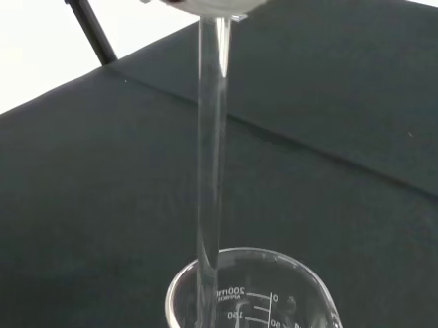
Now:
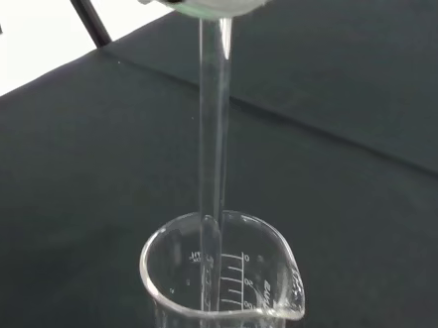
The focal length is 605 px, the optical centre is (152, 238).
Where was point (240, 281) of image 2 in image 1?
[267, 322]
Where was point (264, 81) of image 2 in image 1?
[275, 104]
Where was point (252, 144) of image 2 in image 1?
[265, 169]
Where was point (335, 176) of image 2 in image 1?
[352, 206]
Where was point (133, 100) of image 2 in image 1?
[140, 121]
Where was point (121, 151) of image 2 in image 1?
[129, 173]
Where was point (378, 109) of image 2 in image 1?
[394, 136]
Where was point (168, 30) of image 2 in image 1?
[174, 49]
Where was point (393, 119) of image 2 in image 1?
[410, 147]
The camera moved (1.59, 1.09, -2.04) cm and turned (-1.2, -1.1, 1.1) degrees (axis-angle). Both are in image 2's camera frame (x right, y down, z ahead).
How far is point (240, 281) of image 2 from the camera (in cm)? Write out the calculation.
Match in image 1: (267, 322)
Lens distortion: small
Without the rotation = (267, 322) rotated by (1.2, 1.1, -1.1) degrees = (280, 307)
Parallax in x = 280 - 240 = 40 px
Pixels from centre = 280 - 152 = 128 px
Depth = (focal length * move right - pixels from centre * move ahead) / parallax = (605 * 1.59 - 128 * (-2.04)) / 40 = (961.95 - (-261.12)) / 40 = 1223.07 / 40 = 30.6 cm
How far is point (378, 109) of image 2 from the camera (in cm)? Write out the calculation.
Match in image 1: (394, 136)
Lens distortion: small
Without the rotation = (394, 136) rotated by (1.2, 1.1, -1.1) degrees = (406, 117)
Parallax in x = 406 - 378 = 28 px
Pixels from centre = 406 - 152 = 254 px
Depth = (focal length * move right - pixels from centre * move ahead) / parallax = (605 * 1.59 - 254 * (-2.04)) / 28 = (961.95 - (-518.16)) / 28 = 1480.11 / 28 = 52.9 cm
